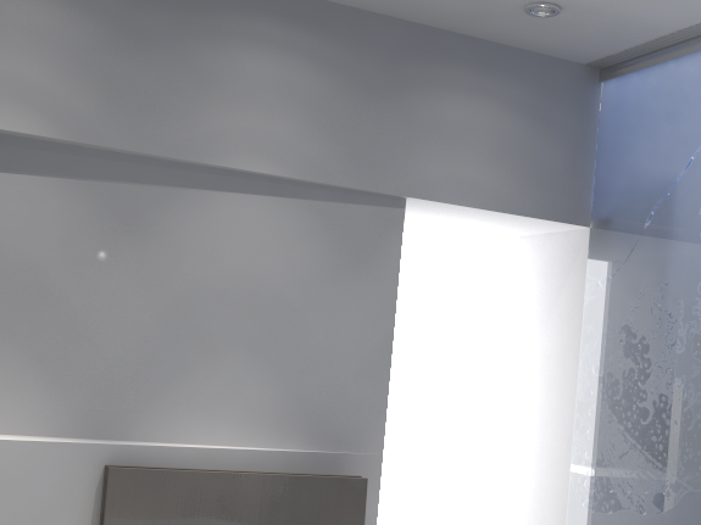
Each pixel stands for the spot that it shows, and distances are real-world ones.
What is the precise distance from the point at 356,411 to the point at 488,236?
1589 millimetres

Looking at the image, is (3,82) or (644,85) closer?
(3,82)

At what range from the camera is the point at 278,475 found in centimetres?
414

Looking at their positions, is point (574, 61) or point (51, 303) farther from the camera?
point (574, 61)

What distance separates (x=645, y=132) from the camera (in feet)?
15.4

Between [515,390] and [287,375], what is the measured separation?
152 centimetres

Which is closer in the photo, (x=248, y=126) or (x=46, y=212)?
(x=46, y=212)

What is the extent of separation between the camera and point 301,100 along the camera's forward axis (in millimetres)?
4431

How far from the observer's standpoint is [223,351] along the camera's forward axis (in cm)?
430

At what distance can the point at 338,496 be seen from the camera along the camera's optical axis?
422 cm

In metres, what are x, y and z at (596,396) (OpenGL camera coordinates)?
(1.10, -0.60, -4.78)

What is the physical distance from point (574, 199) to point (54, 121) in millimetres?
2346

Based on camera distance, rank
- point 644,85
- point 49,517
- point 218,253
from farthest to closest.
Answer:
point 644,85 > point 218,253 > point 49,517

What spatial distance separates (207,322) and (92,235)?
1.83ft

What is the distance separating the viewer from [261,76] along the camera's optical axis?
4.36m

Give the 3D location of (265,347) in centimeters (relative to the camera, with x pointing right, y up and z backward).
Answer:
(-35, -35, -437)

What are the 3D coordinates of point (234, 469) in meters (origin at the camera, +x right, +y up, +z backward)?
(-0.45, -0.81, -4.21)

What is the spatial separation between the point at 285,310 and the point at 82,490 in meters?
1.08

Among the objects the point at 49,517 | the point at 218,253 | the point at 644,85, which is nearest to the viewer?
the point at 49,517

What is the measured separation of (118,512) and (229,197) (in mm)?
1297

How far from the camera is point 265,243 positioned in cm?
439

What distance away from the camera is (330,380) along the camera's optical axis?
4476 millimetres

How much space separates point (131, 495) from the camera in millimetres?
3909
